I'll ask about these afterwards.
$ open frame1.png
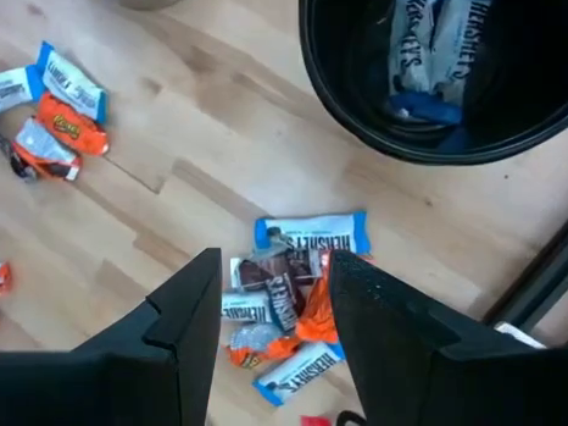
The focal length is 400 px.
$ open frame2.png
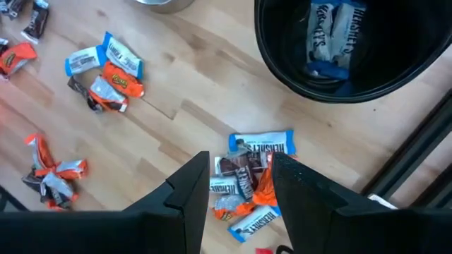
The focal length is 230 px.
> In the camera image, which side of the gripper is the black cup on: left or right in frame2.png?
Right.
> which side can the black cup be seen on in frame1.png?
Right.
